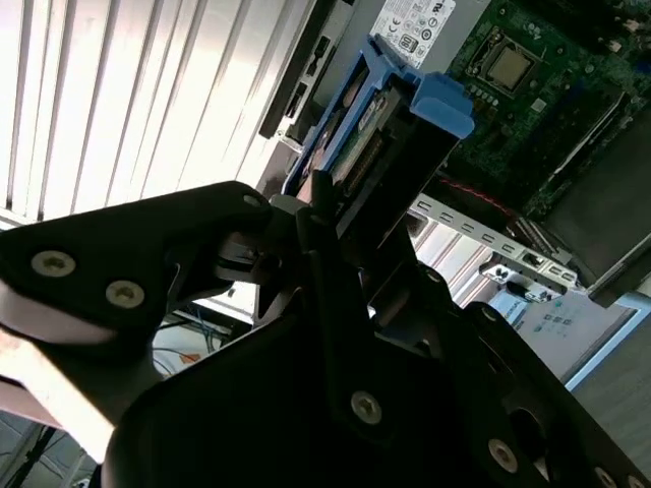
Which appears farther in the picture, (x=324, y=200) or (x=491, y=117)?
(x=491, y=117)

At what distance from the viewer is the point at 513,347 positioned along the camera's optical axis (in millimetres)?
109

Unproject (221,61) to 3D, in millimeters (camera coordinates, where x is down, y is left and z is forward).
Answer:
(-195, 111, 433)

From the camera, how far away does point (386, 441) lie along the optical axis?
6.3 centimetres

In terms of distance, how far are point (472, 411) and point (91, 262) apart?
7.5 centimetres

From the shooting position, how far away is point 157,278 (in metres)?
0.075

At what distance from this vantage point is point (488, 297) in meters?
0.590

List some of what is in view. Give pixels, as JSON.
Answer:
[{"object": "disk", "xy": [375, 131]}]

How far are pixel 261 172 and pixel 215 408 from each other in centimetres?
45.6

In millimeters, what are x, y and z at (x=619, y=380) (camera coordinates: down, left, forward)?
(665, -1413, 1902)

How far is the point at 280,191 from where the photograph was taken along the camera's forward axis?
501 mm

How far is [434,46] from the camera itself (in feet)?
0.912

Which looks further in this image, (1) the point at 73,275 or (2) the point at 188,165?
(2) the point at 188,165

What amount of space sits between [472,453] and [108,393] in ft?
0.199

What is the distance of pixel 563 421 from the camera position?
3.60 inches

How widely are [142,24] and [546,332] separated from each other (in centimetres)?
65.4

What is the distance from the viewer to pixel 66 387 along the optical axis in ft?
0.211

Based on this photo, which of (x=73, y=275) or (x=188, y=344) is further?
(x=188, y=344)
